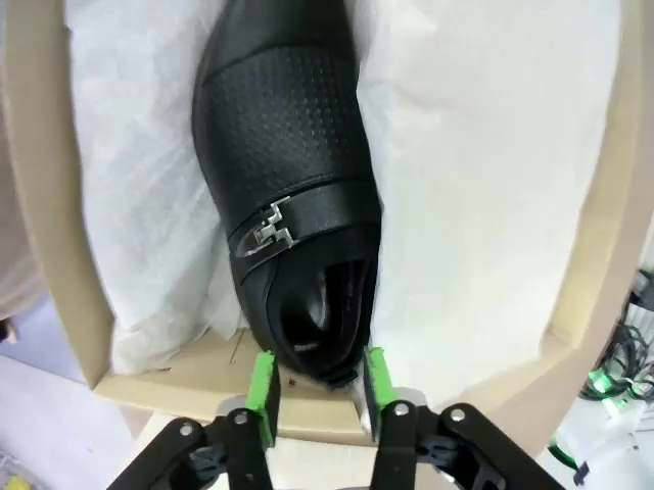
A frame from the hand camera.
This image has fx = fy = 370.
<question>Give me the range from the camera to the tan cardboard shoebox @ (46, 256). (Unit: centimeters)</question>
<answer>~19.7 cm</answer>
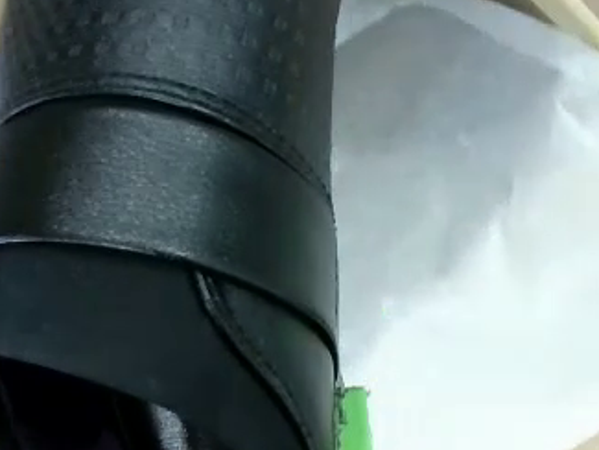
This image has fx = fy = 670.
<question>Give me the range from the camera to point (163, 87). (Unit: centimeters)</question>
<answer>~9.5 cm</answer>
